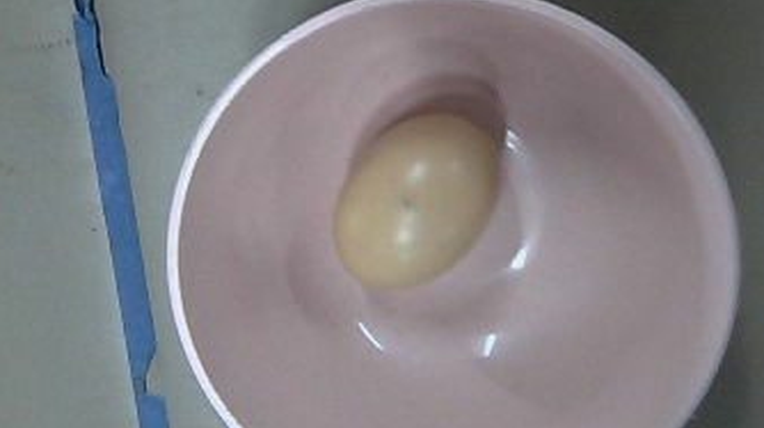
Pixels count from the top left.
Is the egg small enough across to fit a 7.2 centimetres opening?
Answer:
yes
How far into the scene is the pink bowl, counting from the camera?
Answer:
32.6 centimetres
